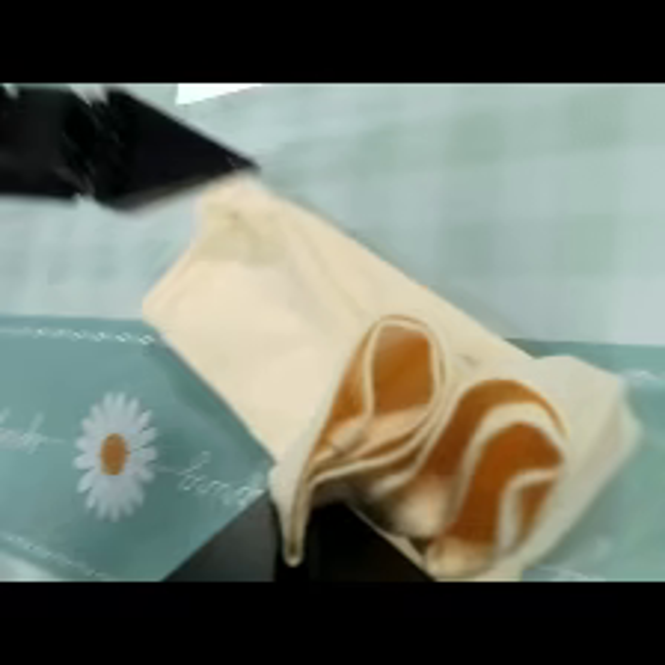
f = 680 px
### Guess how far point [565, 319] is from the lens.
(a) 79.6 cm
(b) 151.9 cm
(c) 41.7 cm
(c) 41.7 cm

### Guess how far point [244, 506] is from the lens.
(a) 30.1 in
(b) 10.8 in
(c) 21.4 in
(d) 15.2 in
(c) 21.4 in

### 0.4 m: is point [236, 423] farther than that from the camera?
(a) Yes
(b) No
(a) Yes

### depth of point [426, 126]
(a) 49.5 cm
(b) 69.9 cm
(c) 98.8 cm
(a) 49.5 cm

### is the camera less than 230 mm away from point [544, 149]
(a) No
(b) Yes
(a) No

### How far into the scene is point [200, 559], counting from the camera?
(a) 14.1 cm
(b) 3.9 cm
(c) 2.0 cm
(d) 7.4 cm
(a) 14.1 cm

